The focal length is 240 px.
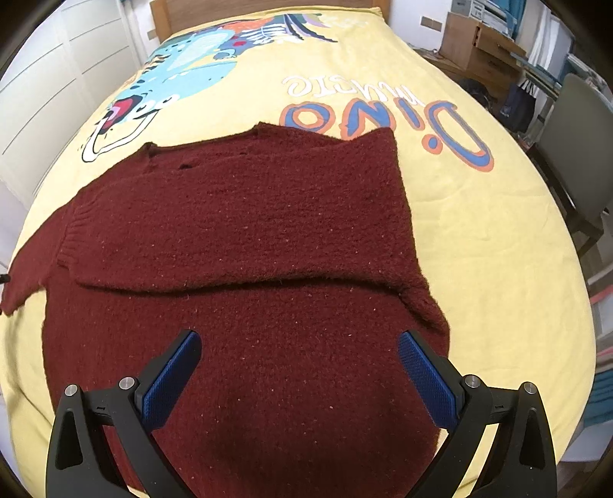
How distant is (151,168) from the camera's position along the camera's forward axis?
0.824ft

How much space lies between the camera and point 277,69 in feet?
1.409

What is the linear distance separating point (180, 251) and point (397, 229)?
19.7 centimetres

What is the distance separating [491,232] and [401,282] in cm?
16.1

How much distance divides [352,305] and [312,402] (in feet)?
0.272

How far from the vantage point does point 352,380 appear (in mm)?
159

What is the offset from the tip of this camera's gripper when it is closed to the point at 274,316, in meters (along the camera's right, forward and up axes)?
(-0.024, 0.054, -0.006)

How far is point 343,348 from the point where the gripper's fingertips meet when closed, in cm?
5.9

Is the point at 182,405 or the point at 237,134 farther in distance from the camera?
the point at 237,134

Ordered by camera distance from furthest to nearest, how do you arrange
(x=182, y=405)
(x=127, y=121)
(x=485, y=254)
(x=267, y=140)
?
(x=127, y=121)
(x=267, y=140)
(x=485, y=254)
(x=182, y=405)

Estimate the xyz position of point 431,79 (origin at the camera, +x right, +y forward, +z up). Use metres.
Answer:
(0.364, 0.445, 0.521)

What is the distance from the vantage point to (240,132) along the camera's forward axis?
29.5cm

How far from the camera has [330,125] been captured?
29.7 cm

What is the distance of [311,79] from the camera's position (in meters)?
0.385

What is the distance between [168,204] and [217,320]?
141mm

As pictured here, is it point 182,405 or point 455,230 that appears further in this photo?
point 455,230

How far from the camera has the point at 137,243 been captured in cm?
20.5

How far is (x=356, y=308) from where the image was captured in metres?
0.185

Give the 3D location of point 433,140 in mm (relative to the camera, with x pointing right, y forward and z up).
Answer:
(196, 281, 183)

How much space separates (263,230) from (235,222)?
0.029m

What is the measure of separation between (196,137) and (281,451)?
0.400 meters

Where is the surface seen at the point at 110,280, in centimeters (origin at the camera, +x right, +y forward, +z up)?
(-20.0, 18.7, -1.9)

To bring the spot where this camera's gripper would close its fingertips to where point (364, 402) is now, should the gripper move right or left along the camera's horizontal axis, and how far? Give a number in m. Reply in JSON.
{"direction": "right", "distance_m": 0.045}

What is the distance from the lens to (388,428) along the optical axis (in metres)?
0.140

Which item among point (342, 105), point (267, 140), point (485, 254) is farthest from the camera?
point (342, 105)

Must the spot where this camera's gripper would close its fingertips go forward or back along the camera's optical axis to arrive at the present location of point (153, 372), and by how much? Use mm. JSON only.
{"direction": "back", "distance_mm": 61}

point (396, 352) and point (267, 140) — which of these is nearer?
point (396, 352)
